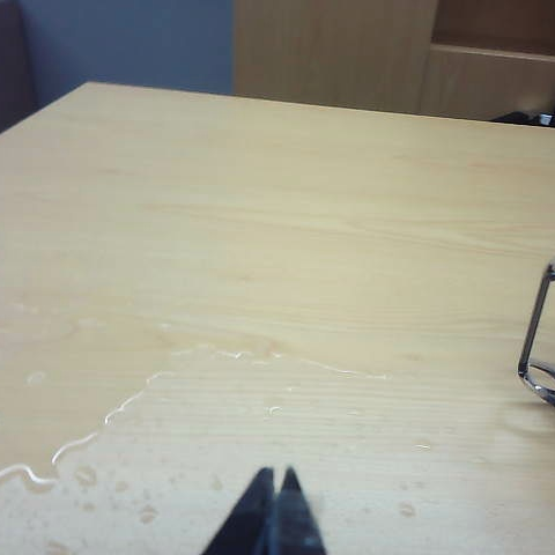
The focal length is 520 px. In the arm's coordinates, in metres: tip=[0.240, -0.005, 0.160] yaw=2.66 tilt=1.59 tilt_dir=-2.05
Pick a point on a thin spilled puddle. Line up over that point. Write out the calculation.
Thin spilled puddle: at (89, 417)
Where the gripper would land: below the picture
Offset right in the picture ≈ -0.111 m
Offset up in the picture ≈ 0.147 m
Picture right, in the arm's axes = (cos(yaw), sin(yaw)) = (cos(2.66), sin(2.66)) = (-0.886, 0.463)
Picture up, in the arm's axes = (-sin(yaw), cos(yaw)) = (-0.463, -0.886)
Move = offset right × picture right + offset up × picture up = -0.111 × (-0.886, 0.463) + 0.147 × (-0.463, -0.886) = (0.030, -0.182) m
New position = tip + move = (0.240, -0.005) + (0.030, -0.182) = (0.270, -0.187) m
Length of the move = √(0.030² + (-0.182)²) = 0.184 m
Lined up already (within 0.02 m)? 0.184 ≥ 0.02, so no
